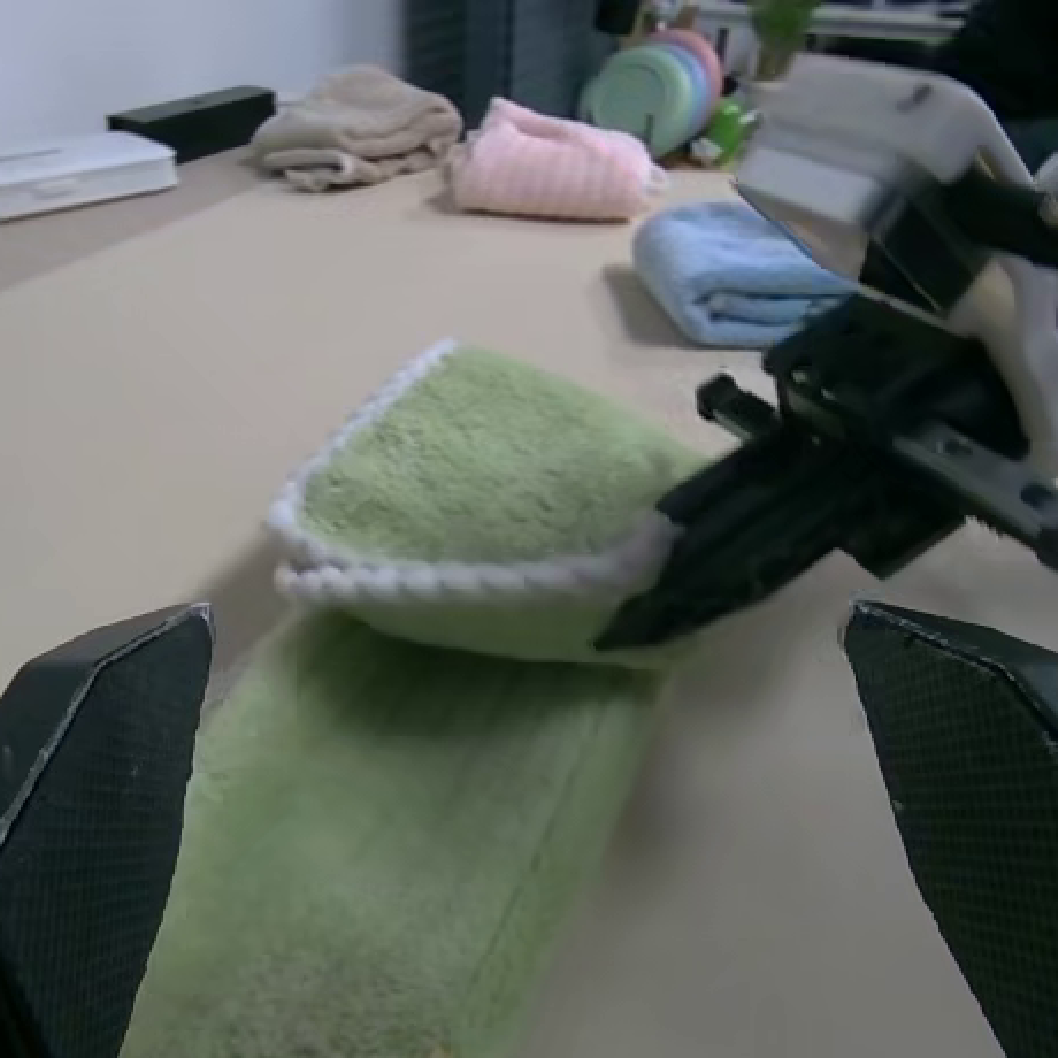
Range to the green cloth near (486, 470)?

10.0 inches

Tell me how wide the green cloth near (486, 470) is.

4.0 inches

